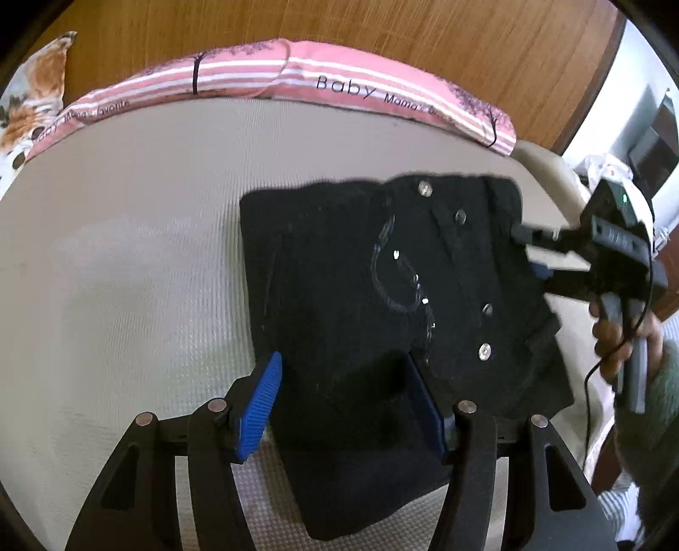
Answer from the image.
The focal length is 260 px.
**Question:** Find which of the bed at pixel (127, 254) and the point at (287, 105) lies farther from the camera.
**Answer:** point at (287, 105)

**Question:** Give me the range from the camera to the point at (334, 154). Give it in inches.
**Answer:** 10.9

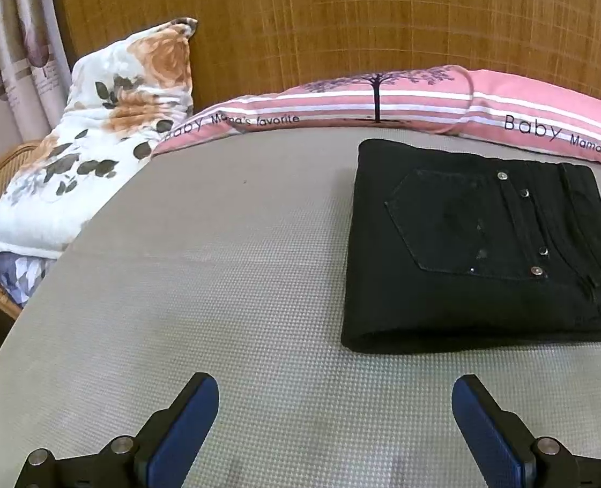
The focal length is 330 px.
**Question:** Find which of the point at (468, 195) and the floral pillow at pixel (91, 154) lies farther from the camera.
**Answer:** floral pillow at pixel (91, 154)

**Question:** Give me the range from the camera to the point at (399, 422). Give it in inches.
**Answer:** 6.9

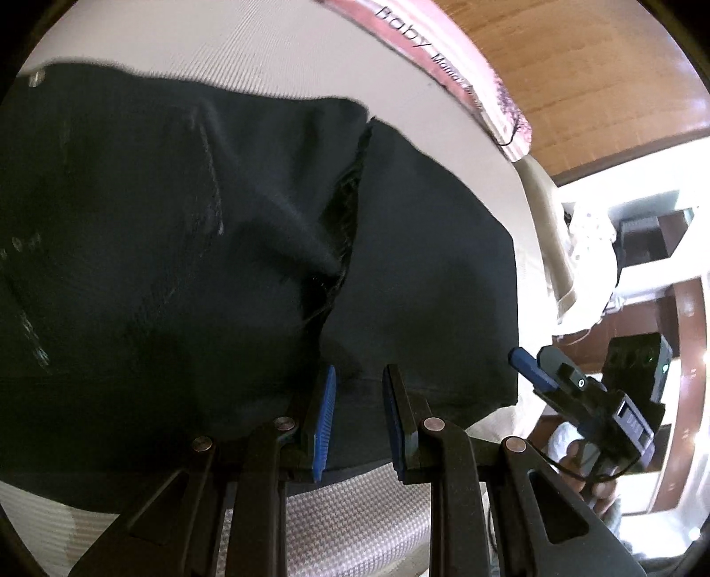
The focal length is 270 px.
**Question:** Find which of the point at (549, 119) and the beige woven mattress at pixel (355, 511) lies farther from the camera.
**Answer:** point at (549, 119)

**Question:** Give me the range from the camera to the point at (186, 396). Give it in inches.
**Answer:** 3.6

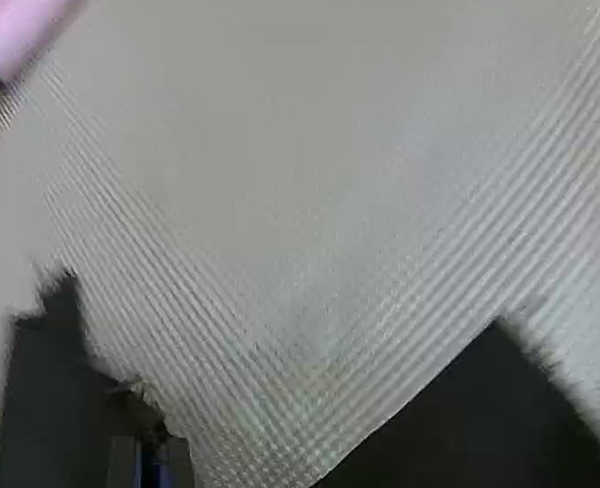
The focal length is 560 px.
**Question:** Give me the range from the camera to the mattress at pixel (376, 133). Give it in inches.
**Answer:** 6.9

